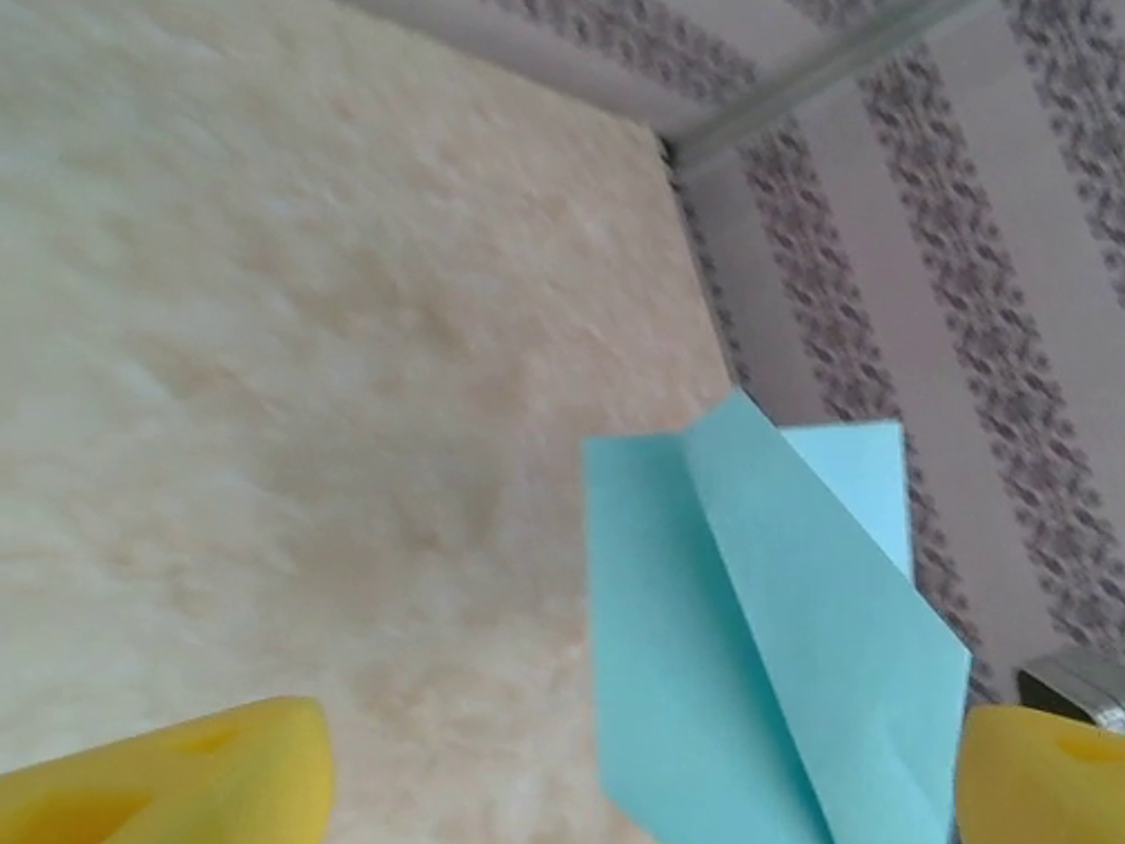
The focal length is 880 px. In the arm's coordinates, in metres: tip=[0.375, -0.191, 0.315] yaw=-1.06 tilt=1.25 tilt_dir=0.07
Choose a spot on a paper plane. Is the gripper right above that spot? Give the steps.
Paper plane: pixel (754, 662)
Spot straight below the gripper: left of the image
Error right in the image ≈ 0.121 m
Error up in the image ≈ 0.052 m
Image right, in the arm's axes = (cos(yaw), sin(yaw)) = (cos(-1.06), sin(-1.06)) = (0.489, -0.872)
Image up, in the arm's axes = (-sin(yaw), cos(yaw)) = (0.872, 0.489)
Move = error right × image right + error up × image up = 0.121 × (0.489, -0.872) + 0.052 × (0.872, 0.489) = (0.105, -0.080) m
Target = tip + move = (0.375, -0.191) + (0.105, -0.080) = (0.480, -0.271) m
Distance to move = √(0.105² + (-0.080)²) = 0.132 m
Lined up (within 0.02 m)? 0.132 ≥ 0.02, so no
